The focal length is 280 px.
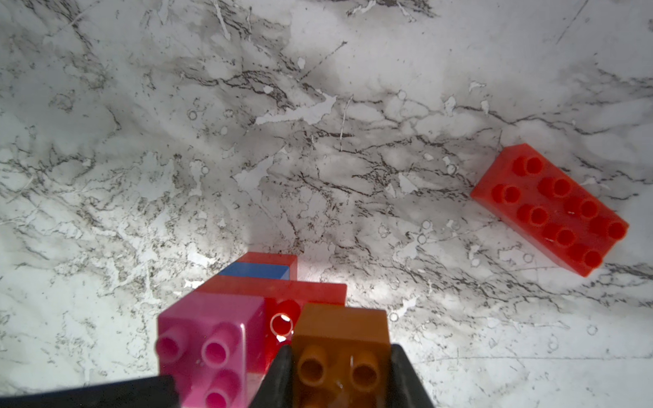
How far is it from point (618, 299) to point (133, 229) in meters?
0.293

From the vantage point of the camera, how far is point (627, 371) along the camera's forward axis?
0.495 ft

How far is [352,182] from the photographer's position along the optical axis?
163mm

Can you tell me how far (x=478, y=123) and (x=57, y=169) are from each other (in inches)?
10.21

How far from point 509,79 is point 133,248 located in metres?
0.244

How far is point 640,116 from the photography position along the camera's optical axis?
141mm

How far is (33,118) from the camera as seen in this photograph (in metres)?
0.185

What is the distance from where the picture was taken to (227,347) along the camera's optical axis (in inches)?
3.63

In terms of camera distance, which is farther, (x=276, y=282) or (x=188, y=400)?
(x=276, y=282)

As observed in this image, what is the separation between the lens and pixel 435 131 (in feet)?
0.508

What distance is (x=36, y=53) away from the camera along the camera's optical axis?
0.182m

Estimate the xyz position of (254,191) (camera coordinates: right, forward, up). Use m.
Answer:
(-0.043, 0.171, 0.007)

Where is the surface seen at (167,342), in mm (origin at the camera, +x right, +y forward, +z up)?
(-54, 97, -44)

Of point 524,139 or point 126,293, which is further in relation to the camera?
point 126,293

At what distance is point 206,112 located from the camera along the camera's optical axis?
0.171 meters

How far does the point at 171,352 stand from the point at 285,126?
11.6 centimetres

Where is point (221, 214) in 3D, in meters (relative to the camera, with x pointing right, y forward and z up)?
(-0.064, 0.174, -0.006)

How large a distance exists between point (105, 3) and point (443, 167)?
221 mm

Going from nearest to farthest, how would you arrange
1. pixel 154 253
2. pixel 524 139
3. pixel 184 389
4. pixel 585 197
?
pixel 184 389
pixel 585 197
pixel 524 139
pixel 154 253

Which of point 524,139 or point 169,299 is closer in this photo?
point 524,139

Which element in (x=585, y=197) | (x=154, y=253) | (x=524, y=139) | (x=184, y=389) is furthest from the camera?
(x=154, y=253)

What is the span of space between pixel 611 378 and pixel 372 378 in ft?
0.577

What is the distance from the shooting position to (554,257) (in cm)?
13.9
